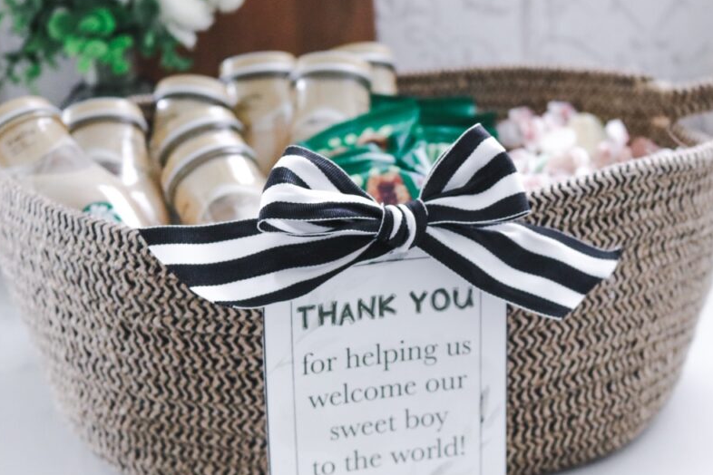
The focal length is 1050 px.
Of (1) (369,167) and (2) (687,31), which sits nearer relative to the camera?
(1) (369,167)

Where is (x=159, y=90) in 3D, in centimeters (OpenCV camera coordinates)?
(-14, -11, 76)

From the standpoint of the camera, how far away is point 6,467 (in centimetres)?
67

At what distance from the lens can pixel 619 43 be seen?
3.72 ft

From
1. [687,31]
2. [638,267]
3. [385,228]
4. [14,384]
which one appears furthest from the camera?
[687,31]

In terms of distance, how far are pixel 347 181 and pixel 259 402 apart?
0.42 feet

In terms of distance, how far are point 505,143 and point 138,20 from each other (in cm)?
32

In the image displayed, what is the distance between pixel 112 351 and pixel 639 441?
1.09 feet

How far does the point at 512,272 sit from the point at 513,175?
50 millimetres

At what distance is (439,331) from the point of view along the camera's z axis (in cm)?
53

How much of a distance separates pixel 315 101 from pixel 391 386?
0.28 metres

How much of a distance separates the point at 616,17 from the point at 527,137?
40 cm

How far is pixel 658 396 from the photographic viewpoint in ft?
2.11

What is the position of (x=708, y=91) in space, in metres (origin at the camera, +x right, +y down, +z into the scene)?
(0.26, -0.11, 0.76)

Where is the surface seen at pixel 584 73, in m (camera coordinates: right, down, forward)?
(0.19, -0.13, 0.85)

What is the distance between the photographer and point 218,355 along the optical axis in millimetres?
527

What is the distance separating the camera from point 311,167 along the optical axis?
50cm

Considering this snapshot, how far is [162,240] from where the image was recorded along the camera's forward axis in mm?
497

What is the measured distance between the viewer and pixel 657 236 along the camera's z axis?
0.58 m

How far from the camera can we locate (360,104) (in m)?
0.75

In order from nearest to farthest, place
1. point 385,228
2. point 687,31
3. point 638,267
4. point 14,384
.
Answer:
point 385,228 < point 638,267 < point 14,384 < point 687,31

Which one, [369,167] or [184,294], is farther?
[369,167]

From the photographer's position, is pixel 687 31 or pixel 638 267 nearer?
pixel 638 267
